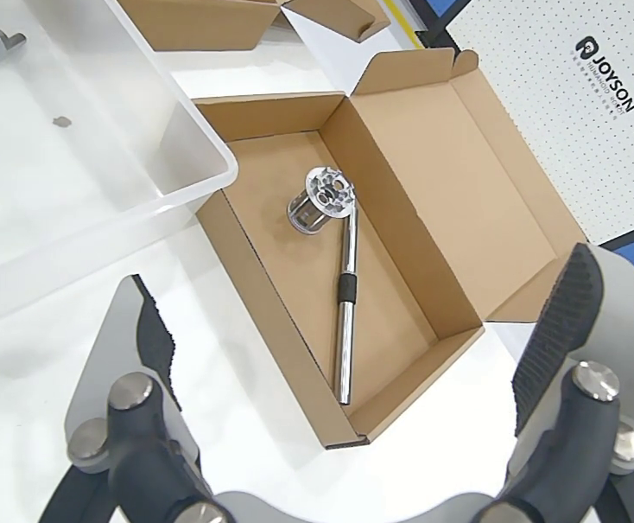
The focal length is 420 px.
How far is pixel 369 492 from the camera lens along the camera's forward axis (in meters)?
0.367

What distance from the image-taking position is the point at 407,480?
0.391 meters

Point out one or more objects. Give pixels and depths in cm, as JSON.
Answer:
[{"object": "metal rod", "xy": [348, 304], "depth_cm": 41.7}]

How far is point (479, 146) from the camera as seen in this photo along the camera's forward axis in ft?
1.739

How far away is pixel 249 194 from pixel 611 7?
191.0 cm

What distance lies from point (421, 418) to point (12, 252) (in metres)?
0.377

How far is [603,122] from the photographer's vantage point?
1.649 metres

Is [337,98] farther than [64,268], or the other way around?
[337,98]

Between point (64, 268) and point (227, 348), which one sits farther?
point (227, 348)

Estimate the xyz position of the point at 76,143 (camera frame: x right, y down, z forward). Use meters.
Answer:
(-0.199, -0.096, 0.359)

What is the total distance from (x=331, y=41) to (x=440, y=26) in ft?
5.462

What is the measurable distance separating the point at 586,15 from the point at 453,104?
5.248 ft

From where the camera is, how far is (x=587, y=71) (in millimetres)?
1607

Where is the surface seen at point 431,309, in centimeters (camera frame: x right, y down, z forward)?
(12.9, 6.0, 47.0)

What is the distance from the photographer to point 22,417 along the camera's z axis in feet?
0.915

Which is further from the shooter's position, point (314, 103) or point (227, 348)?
point (314, 103)

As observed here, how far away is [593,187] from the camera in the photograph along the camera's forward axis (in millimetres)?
1786

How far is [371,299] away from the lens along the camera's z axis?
450mm
